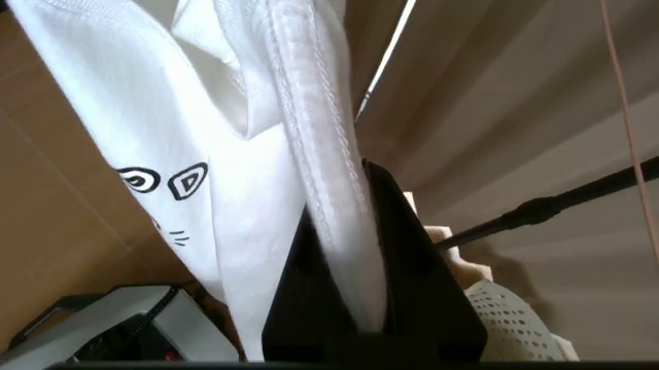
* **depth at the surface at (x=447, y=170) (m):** 1.06
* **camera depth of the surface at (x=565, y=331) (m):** 1.13
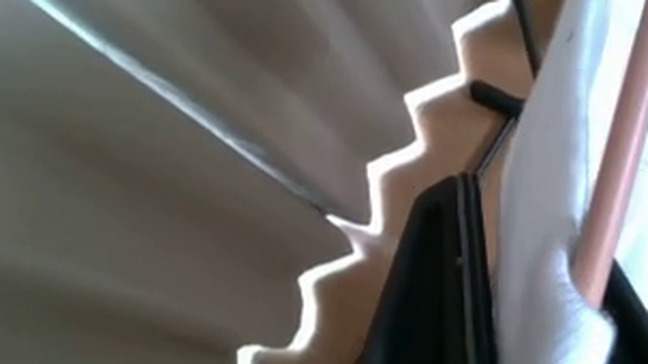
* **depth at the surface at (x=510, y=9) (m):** 1.58
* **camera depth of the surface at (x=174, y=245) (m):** 1.11
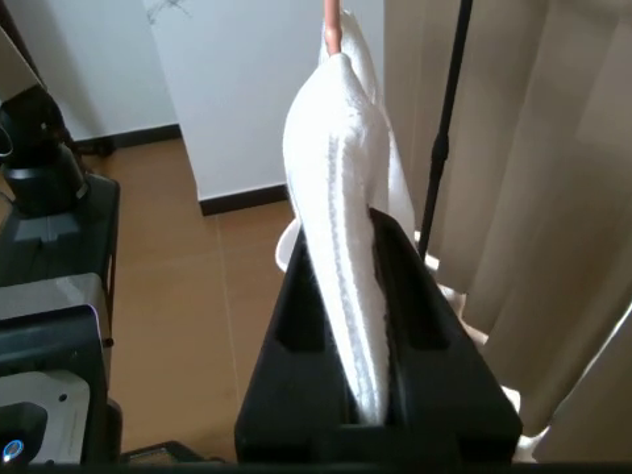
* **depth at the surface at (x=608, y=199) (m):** 0.79
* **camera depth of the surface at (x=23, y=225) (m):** 0.56
